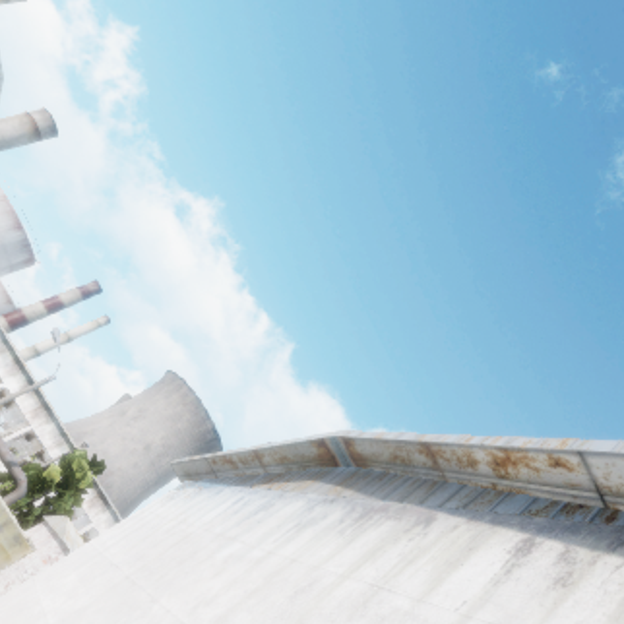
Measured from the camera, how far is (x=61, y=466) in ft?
136

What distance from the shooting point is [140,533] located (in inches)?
551

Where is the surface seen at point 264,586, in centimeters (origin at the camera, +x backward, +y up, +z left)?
(-752, -338, 52)

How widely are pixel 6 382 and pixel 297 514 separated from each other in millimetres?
52865

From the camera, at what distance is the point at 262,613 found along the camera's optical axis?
22.4 feet

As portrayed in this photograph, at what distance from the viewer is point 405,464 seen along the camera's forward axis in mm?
8427

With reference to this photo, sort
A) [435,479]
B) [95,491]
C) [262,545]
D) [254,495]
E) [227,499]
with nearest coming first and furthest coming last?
[435,479], [262,545], [254,495], [227,499], [95,491]

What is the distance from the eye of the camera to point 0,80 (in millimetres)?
29929

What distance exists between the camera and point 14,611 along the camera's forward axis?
13.2 metres

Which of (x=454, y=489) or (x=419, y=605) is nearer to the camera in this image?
(x=419, y=605)

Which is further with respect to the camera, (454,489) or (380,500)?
(380,500)

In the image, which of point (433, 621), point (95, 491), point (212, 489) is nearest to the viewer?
point (433, 621)

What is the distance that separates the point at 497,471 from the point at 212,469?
1039 cm

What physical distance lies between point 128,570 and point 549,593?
9.12 meters

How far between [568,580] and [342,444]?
6.15m

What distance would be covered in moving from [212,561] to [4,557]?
70.8ft

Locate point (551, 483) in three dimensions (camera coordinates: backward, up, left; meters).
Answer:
(-5.61, -1.68, -2.34)

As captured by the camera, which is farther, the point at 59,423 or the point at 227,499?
the point at 59,423

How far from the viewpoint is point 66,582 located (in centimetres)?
1322

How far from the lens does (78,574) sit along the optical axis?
13.3 m

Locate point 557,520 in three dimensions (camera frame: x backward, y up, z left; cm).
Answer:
(-529, -194, -227)

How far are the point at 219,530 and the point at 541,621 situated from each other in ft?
25.3

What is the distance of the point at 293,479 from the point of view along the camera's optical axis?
38.1ft
